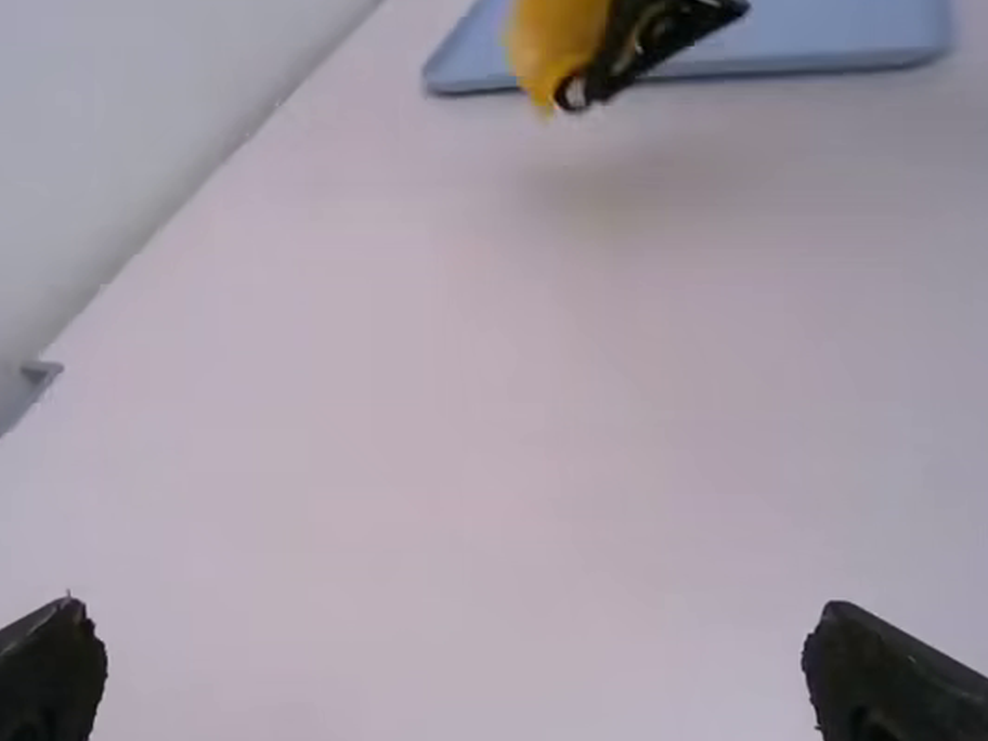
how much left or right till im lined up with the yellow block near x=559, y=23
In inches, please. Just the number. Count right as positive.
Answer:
2.2
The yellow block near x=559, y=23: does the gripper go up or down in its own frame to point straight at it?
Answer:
up
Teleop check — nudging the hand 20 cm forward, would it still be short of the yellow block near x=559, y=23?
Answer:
Yes
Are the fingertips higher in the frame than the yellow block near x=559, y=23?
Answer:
No
